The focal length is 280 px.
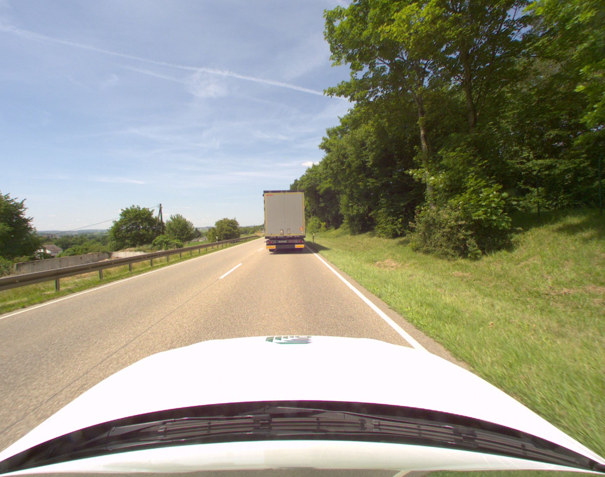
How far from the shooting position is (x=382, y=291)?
6.58m

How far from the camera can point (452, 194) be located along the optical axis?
1376 centimetres

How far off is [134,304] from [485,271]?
32.4 ft

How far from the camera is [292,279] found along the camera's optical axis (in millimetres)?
8729

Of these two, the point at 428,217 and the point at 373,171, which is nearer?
the point at 428,217

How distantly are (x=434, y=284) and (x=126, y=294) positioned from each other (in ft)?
26.5

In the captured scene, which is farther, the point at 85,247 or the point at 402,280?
the point at 85,247

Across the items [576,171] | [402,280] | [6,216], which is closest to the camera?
[402,280]

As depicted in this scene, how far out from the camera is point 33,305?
671 centimetres

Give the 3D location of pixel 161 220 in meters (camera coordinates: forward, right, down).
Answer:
(48.32, -24.93, -3.22)

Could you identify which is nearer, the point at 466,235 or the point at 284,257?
the point at 466,235

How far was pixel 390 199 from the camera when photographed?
76.1ft

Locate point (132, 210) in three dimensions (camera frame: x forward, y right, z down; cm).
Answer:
(4512, -2824, -457)

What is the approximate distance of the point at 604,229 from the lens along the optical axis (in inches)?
379

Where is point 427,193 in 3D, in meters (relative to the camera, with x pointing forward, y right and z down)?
(13.39, 5.72, -2.07)

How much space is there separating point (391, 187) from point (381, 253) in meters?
9.24

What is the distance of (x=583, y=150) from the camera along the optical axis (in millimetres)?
16445

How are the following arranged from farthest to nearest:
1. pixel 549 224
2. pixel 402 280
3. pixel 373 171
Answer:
1. pixel 373 171
2. pixel 549 224
3. pixel 402 280

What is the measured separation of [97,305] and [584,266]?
12.3 meters

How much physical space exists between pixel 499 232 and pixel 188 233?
58.6 m

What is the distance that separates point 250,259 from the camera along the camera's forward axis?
49.1ft

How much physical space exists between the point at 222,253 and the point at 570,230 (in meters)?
18.9

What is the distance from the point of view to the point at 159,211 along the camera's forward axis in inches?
1898
